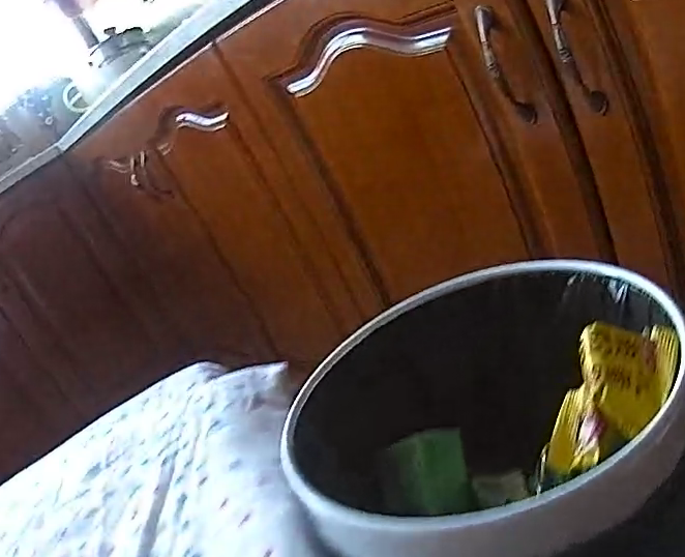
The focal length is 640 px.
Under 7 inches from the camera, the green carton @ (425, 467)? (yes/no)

no

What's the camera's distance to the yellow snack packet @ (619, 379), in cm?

23.6 centimetres

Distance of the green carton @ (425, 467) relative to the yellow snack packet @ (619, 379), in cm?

12.6 centimetres

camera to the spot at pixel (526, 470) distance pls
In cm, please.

37.4 centimetres

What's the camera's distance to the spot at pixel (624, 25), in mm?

434 millimetres

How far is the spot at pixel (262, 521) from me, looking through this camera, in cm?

28.6 centimetres

